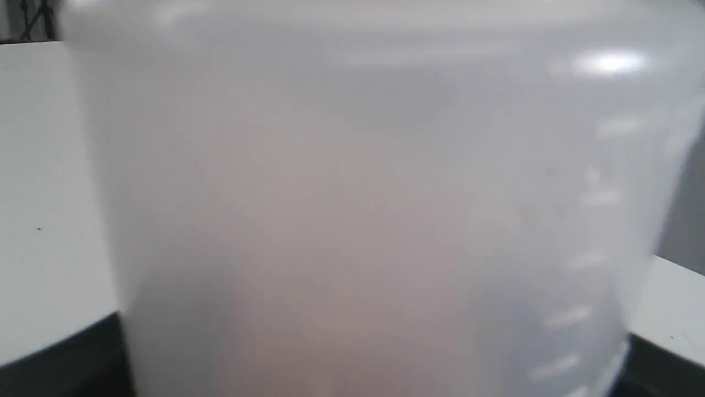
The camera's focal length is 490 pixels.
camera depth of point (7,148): 35.3 centimeters
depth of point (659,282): 32.2 centimeters
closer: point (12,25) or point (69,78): Point (69,78)
